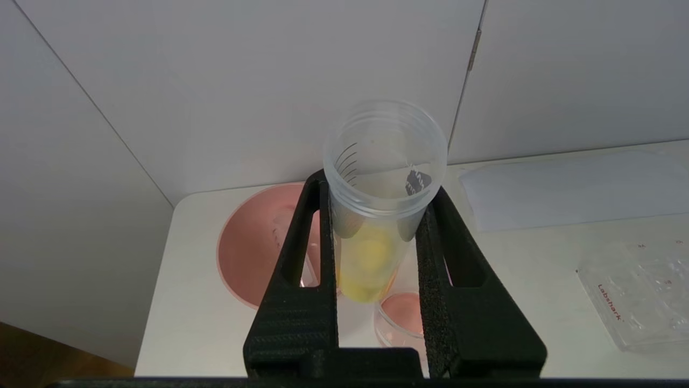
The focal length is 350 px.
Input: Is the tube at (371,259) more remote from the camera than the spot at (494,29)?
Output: no
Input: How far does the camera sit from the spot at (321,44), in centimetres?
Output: 33.7 cm
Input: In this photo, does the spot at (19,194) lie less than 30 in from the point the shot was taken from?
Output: yes
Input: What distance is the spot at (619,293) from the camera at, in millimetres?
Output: 339 mm
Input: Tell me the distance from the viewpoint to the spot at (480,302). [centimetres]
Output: 7.4 cm
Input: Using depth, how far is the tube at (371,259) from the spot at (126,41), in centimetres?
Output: 31.7 cm
